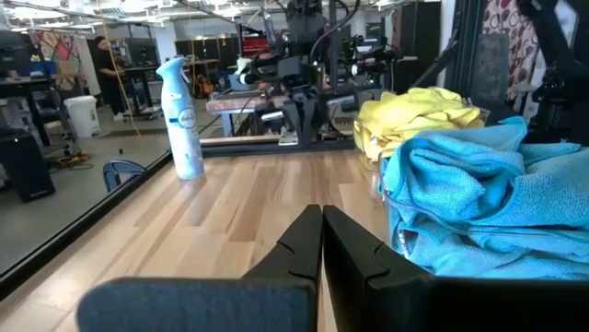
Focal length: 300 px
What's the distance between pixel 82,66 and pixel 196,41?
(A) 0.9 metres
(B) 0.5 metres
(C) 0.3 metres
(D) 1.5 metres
(D) 1.5 metres
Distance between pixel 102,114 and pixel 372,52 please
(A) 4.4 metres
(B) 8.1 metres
(A) 4.4 metres
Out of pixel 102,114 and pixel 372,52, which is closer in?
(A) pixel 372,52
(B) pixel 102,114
(A) pixel 372,52
